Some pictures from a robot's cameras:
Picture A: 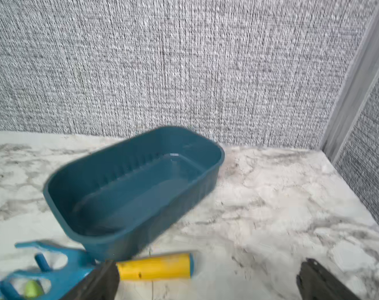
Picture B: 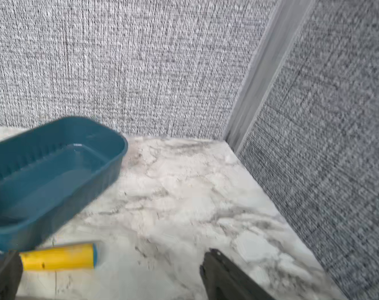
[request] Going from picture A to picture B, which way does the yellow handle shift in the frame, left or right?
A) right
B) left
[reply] B
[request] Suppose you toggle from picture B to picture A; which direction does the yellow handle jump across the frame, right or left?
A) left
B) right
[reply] B
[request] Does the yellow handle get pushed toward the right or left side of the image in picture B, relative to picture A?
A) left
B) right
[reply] A
